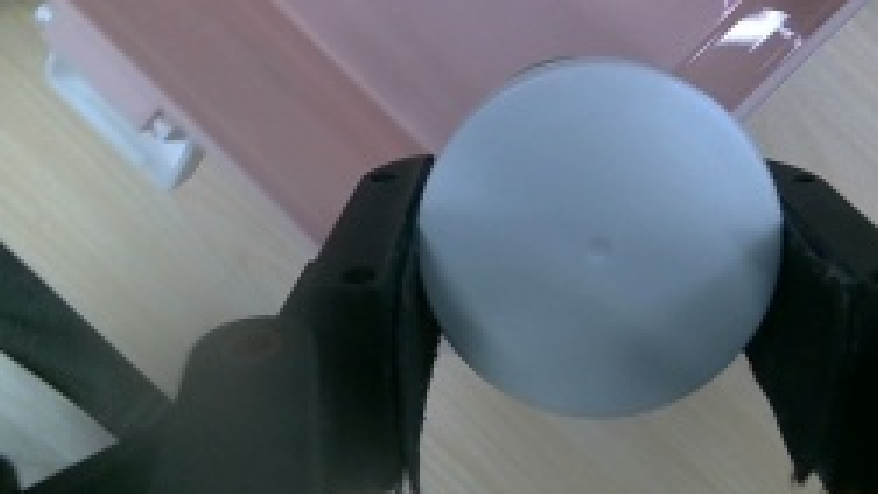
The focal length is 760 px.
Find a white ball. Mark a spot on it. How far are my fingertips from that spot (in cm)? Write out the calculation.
Where the fingertips would meet: pixel (576, 215), depth: about 11.2 cm
White ball: pixel (596, 204), depth: about 8.5 cm
Ahead = object depth - fingertip depth = 8.5 - 11.2 = -2.7 cm
Right of the fingertips: about 0.0 cm
Down from the fingertips: about -0.3 cm
Total distance = sqrt(ahead^2 + right^2 + down^2) = sqrt((-2.7)^2 + 0.0^2 + (-0.3)^2) = 2.7 cm
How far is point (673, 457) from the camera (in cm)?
30.6
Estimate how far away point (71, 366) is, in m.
0.380
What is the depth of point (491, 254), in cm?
8.6
